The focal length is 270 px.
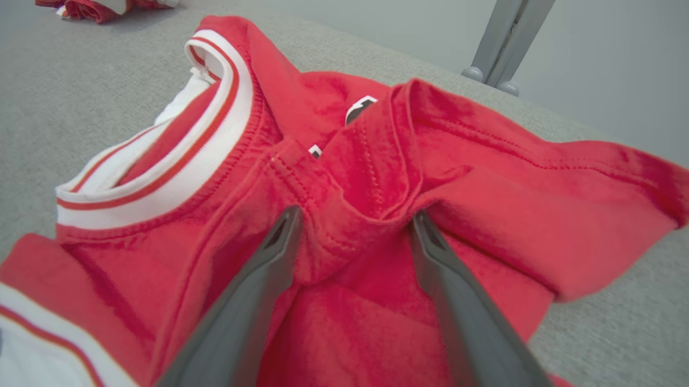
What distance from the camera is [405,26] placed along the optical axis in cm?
49.6

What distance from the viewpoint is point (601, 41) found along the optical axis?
360 mm

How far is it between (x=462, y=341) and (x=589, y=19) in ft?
1.674

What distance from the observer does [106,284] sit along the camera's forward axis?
109 millimetres

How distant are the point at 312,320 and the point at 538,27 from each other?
520 millimetres

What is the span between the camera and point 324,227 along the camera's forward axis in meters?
0.098

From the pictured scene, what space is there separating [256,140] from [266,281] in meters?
0.072

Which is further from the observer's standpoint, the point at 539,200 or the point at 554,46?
the point at 554,46

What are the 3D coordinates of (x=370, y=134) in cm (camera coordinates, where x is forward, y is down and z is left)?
(10.6, -2.3, -1.0)

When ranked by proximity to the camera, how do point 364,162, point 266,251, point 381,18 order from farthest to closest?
1. point 381,18
2. point 364,162
3. point 266,251

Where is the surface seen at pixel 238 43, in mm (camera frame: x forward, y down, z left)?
(154, -86, 62)

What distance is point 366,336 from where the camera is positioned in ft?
0.320

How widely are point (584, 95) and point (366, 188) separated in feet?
1.678

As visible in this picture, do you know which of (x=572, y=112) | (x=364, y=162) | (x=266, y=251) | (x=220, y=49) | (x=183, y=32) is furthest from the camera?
(x=572, y=112)

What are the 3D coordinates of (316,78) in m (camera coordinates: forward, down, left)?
(0.143, -0.061, 0.015)

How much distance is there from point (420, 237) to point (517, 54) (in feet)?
1.621

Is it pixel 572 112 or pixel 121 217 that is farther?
pixel 572 112

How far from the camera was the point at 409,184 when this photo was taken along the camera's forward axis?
0.100 m

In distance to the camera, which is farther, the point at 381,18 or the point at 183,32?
the point at 381,18

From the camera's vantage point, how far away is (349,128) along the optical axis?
0.356ft

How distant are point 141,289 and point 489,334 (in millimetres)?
128

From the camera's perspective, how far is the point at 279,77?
13.6cm

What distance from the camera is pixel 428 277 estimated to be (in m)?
0.082
